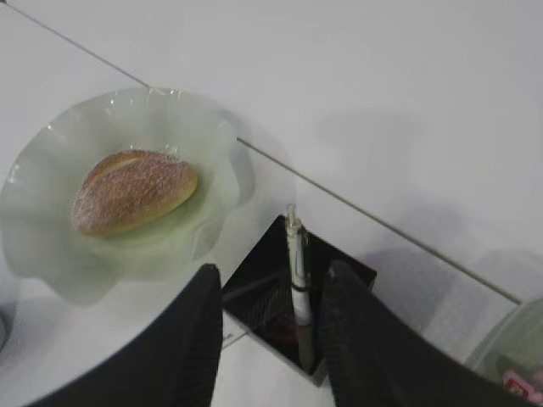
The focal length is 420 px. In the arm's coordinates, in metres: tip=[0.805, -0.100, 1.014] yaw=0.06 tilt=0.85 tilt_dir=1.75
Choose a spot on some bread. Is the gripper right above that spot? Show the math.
Bread: at (137, 186)
Spot straight below the gripper: (296, 322)
Gap right in the picture ~ -0.133 m
Gap up in the picture ~ 0.118 m
Picture right, in the arm's axes = (cos(yaw), sin(yaw)) = (cos(0.06), sin(0.06)) = (0.998, 0.060)
Picture up, in the arm's axes = (-sin(yaw), cos(yaw)) = (-0.060, 0.998)
Move = gap right * picture right + gap up * picture up = -0.133 * (0.998, 0.060) + 0.118 * (-0.060, 0.998) = (-0.140, 0.110) m
Target = tip + move = (0.805, -0.100) + (-0.140, 0.110) = (0.665, 0.010) m
Length of the move = sqrt((-0.140)**2 + 0.110**2) = 0.178 m
Lined up (within 0.02 m)? 0.178 >= 0.02, so no
